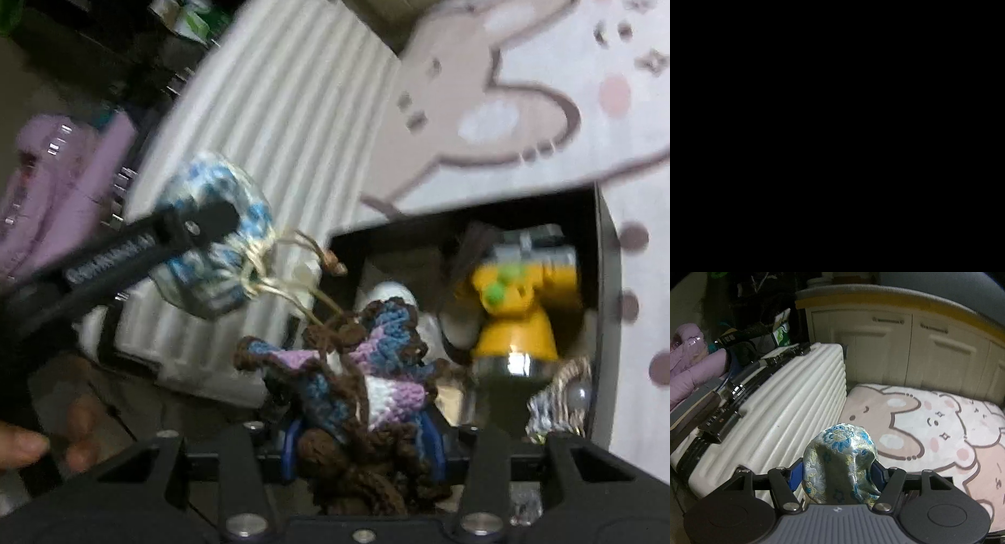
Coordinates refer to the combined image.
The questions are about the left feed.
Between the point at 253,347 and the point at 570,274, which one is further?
the point at 570,274

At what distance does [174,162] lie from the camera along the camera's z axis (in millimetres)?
300

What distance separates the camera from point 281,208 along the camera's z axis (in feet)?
1.208

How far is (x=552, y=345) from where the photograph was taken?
0.588 feet

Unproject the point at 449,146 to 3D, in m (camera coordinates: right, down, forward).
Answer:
(0.102, -0.116, 0.344)

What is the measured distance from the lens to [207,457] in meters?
0.081

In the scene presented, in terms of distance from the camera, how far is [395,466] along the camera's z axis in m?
0.100

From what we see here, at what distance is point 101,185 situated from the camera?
24.05 inches

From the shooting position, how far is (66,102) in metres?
0.739

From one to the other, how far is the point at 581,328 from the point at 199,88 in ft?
1.193

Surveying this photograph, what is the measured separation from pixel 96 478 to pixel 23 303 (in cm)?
7.8

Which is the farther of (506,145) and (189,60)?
(189,60)

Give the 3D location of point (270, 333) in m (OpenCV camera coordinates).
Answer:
(-0.058, 0.054, 0.355)

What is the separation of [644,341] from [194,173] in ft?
0.862

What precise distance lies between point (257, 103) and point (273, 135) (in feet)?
0.115

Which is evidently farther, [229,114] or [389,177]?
[389,177]

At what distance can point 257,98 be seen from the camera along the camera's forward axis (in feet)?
1.151
